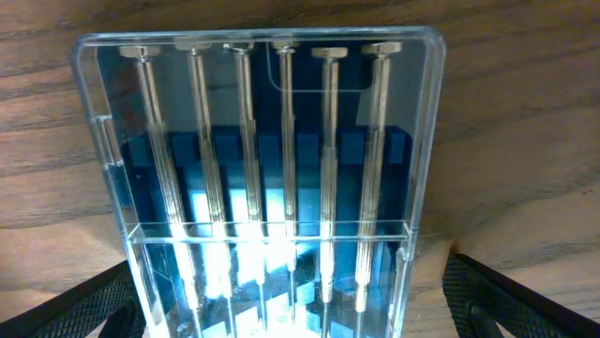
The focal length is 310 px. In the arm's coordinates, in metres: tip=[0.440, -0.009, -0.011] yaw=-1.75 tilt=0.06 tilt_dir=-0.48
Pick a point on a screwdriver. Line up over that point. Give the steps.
Screwdriver: pixel (380, 50)
Where the gripper would land: (296, 279)
Gap right in the image ≈ 0.017 m
Gap up in the image ≈ 0.067 m
Image right, in the arm's axes = (cos(yaw), sin(yaw)) = (cos(-1.75), sin(-1.75)) = (-0.178, -0.984)
Image up, in the arm's axes = (-sin(yaw), cos(yaw)) = (0.984, -0.178)
Move = gap right × image right + gap up × image up = 0.017 × (-0.178, -0.984) + 0.067 × (0.984, -0.178) = (0.063, -0.029) m
Target = tip + move = (0.440, -0.009) + (0.063, -0.029) = (0.503, -0.038) m
Distance to move = √(0.063² + (-0.029)²) = 0.069 m
Lined up already (within 0.02 m)? 0.069 ≥ 0.02, so no
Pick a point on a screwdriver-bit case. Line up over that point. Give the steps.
Screwdriver-bit case: pixel (261, 126)
Where the gripper would land: (296, 279)
Gap right in the image ≈ -0.010 m
Gap up in the image ≈ 0.049 m
Image right, in the arm's axes = (cos(yaw), sin(yaw)) = (cos(-1.75), sin(-1.75)) = (-0.178, -0.984)
Image up, in the arm's axes = (-sin(yaw), cos(yaw)) = (0.984, -0.178)
Move = gap right × image right + gap up × image up = -0.010 × (-0.178, -0.984) + 0.049 × (0.984, -0.178) = (0.050, 0.001) m
Target = tip + move = (0.440, -0.009) + (0.050, 0.001) = (0.490, -0.008) m
Distance to move = √(0.050² + 0.001²) = 0.050 m
Lined up already (within 0.02 m)? 0.050 ≥ 0.02, so no
